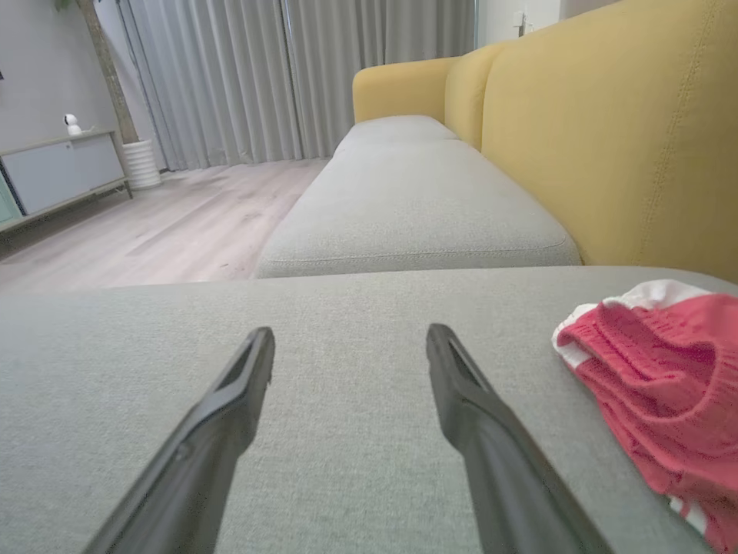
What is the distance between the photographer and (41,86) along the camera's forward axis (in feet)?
8.031

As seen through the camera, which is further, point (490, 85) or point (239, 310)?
point (490, 85)

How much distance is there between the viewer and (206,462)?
64 millimetres

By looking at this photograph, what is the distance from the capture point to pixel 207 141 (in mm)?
3790

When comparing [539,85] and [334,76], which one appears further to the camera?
[334,76]

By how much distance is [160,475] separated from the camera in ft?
0.193

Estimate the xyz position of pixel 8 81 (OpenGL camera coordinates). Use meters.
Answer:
(-2.239, 1.230, -2.220)

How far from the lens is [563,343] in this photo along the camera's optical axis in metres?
0.265

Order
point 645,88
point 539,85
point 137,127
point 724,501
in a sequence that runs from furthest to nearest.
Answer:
point 137,127
point 539,85
point 645,88
point 724,501

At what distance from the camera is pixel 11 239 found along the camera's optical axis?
7.086 feet

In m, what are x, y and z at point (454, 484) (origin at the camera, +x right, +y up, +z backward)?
(0.048, -0.115, -0.204)

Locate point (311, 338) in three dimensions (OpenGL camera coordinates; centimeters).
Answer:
(-5.1, -5.5, -32.8)

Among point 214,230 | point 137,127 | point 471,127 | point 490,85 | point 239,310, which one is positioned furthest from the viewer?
point 137,127

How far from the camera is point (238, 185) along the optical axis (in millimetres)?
2946

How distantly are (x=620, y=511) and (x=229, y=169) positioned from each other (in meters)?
3.898

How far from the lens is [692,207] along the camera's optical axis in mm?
503

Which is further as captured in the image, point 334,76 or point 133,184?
point 334,76

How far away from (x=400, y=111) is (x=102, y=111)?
2.397 meters

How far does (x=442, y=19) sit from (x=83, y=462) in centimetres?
382.8

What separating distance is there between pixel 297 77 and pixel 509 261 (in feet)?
11.445

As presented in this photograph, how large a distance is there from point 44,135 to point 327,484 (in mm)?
3316

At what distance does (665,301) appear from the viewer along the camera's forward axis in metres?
0.256

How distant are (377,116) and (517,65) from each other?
178.1cm
